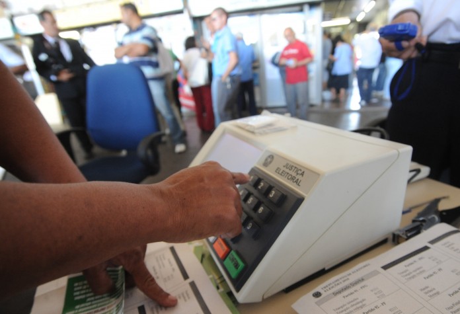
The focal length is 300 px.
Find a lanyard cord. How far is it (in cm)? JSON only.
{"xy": [412, 75], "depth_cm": 104.7}
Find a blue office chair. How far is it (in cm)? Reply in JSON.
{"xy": [119, 125], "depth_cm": 160.1}
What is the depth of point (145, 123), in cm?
157.1
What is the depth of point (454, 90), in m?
0.961
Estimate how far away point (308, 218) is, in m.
0.586
